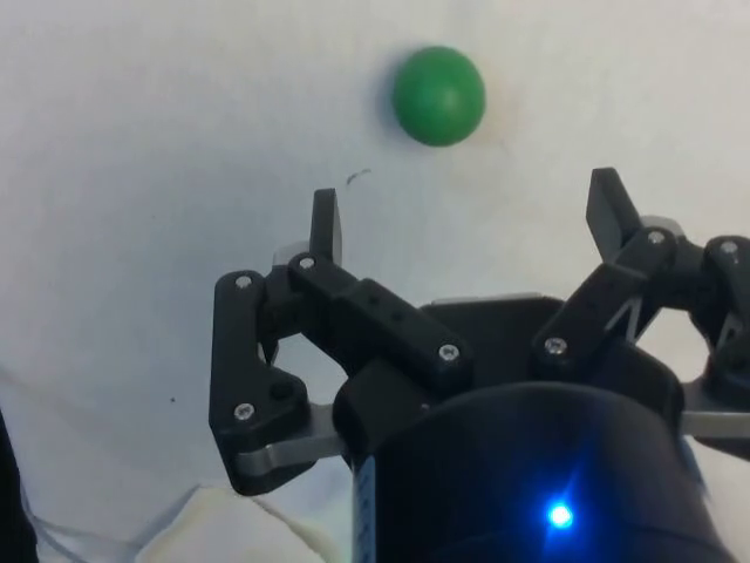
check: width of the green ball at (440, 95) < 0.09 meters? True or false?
True.
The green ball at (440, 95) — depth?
0.316 meters.
